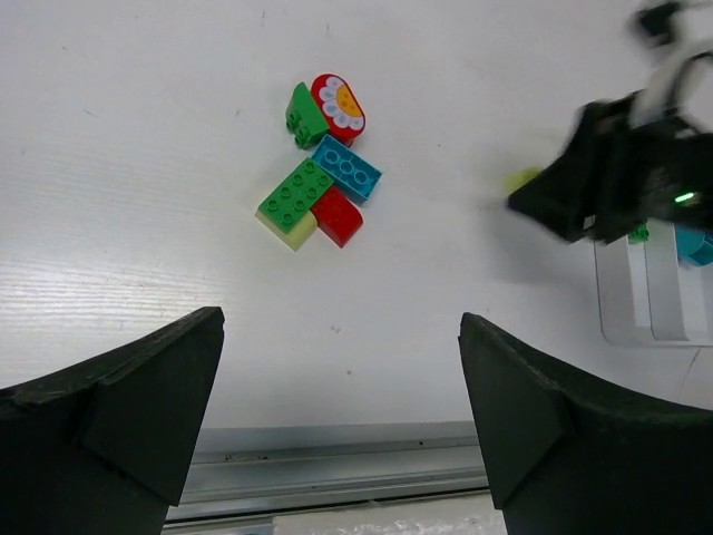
(1) Swiping the small green brick at pixel (301, 190) toward the gripper: left or right, from the camera's view?
Solution: right
(2) If this photo were flipped vertically, would the small green brick at pixel (301, 190) appear on the left or right side of the gripper?
Solution: left
